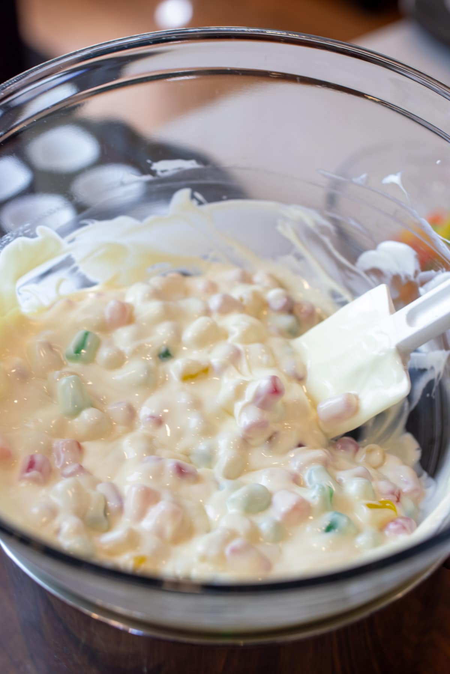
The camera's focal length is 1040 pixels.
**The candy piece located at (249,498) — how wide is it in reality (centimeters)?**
Probably around 1.2 centimeters.

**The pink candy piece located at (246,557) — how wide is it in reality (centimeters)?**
Probably around 1.1 centimeters.

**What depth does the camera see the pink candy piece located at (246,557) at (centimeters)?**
That's 37.9 centimeters.

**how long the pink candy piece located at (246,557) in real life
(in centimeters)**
It measures roughly 1.8 centimeters.

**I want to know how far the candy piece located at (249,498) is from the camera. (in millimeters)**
Roughly 404 millimeters from the viewpoint.

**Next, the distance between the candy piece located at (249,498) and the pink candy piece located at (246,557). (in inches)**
Close to 1.2 inches.

